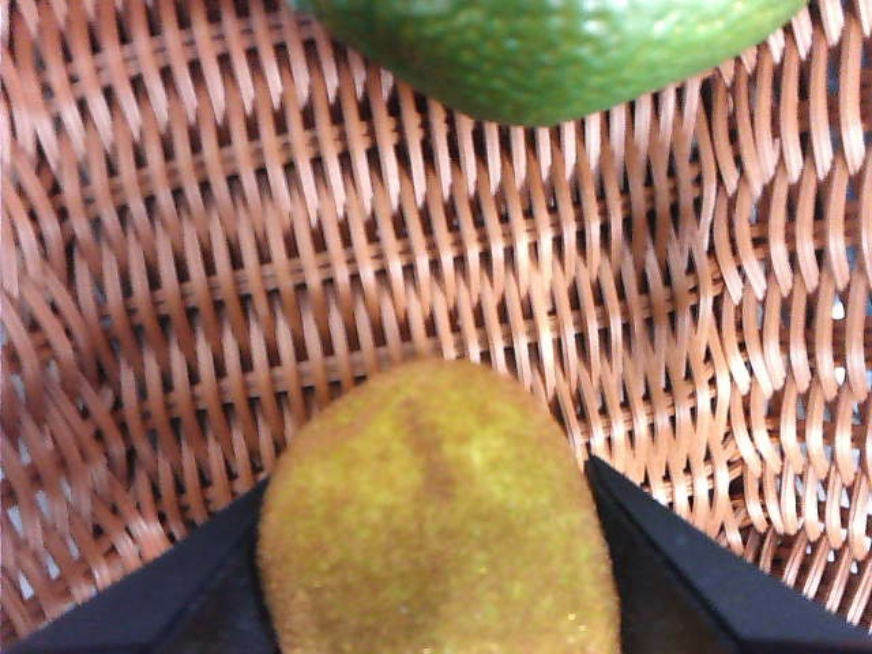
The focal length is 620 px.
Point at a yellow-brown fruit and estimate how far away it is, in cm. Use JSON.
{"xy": [436, 526], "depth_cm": 8.3}
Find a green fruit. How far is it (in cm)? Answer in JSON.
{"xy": [547, 48], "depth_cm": 8.4}
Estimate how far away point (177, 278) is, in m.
0.12
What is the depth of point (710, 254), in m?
0.13
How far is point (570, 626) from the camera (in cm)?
8.4
